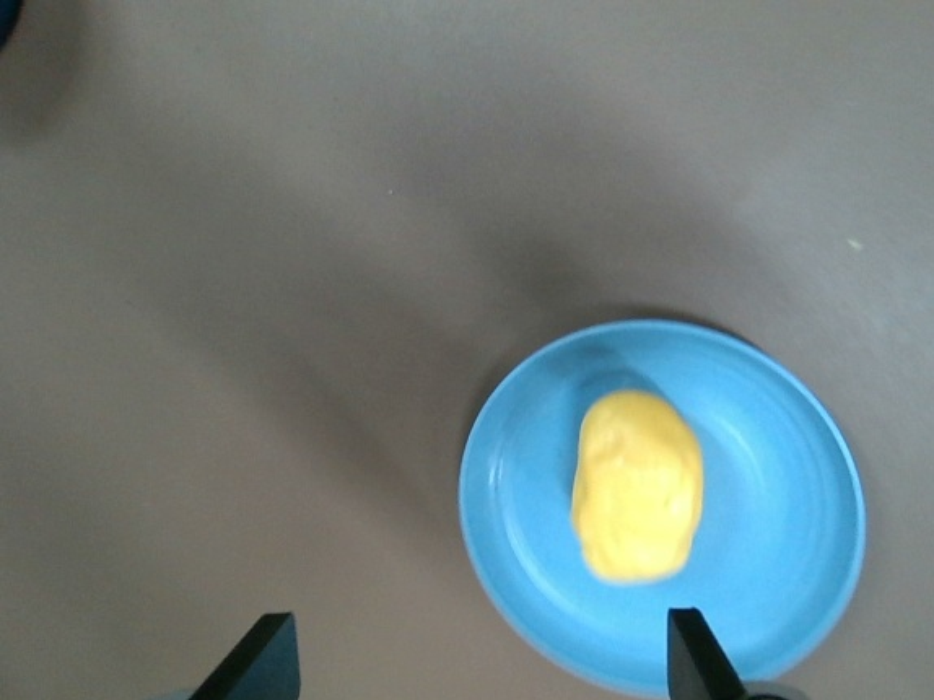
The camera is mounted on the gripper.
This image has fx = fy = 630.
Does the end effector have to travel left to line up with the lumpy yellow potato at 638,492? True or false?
False
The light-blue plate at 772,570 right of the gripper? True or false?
True
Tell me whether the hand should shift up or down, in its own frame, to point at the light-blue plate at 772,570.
It's down.
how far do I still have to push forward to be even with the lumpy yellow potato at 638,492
Close to 10.5 cm.
